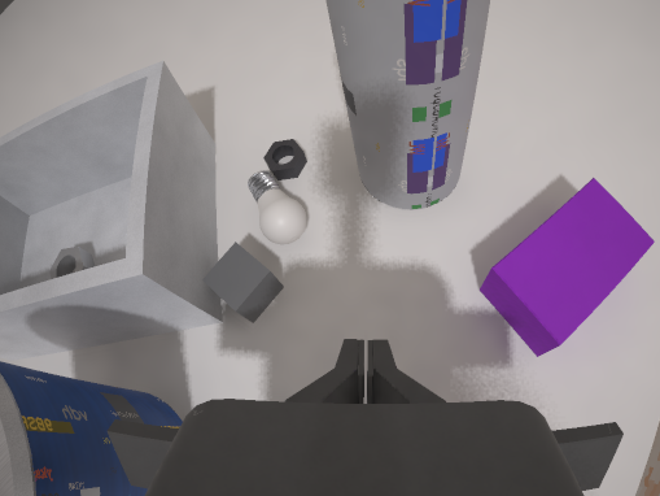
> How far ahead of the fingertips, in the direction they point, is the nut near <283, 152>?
0.108 metres
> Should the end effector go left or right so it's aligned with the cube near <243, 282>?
left
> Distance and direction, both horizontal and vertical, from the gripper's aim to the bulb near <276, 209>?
0.041 metres left, 0.040 metres up
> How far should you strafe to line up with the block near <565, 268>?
0.082 metres right
